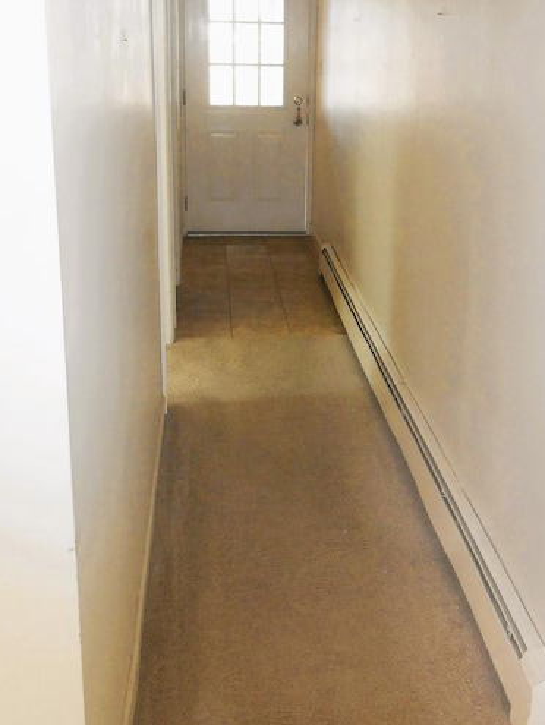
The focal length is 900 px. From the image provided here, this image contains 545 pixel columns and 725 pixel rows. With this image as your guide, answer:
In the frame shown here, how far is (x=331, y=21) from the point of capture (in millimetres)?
5161

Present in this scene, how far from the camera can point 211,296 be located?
5.04m

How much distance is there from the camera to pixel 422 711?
6.62 feet

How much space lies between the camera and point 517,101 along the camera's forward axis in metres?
1.99

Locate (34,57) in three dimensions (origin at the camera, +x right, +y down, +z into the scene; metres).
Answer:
(-0.28, -0.36, 1.06)

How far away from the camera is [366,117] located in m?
3.99

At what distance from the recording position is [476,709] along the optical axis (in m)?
2.02

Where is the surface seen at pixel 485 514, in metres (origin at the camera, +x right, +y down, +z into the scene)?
(0.55, 0.39, 2.35)

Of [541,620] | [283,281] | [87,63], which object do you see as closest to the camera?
[87,63]

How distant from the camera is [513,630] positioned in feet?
6.58

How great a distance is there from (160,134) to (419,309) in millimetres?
1256

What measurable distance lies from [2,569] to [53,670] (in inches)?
6.7

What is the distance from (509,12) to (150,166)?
1236 millimetres

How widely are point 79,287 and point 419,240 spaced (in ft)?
6.12

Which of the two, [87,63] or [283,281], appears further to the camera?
[283,281]

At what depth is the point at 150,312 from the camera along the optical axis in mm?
2786

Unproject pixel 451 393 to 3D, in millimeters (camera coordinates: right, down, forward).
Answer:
(533, 90, 2663)

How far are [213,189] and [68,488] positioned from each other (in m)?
5.36

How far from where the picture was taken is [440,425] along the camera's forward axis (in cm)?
281

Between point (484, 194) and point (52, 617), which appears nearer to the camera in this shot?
point (52, 617)

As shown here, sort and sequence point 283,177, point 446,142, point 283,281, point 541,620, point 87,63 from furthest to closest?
point 283,177
point 283,281
point 446,142
point 541,620
point 87,63

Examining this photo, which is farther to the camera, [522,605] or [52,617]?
[522,605]

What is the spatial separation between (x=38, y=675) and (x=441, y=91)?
6.61ft
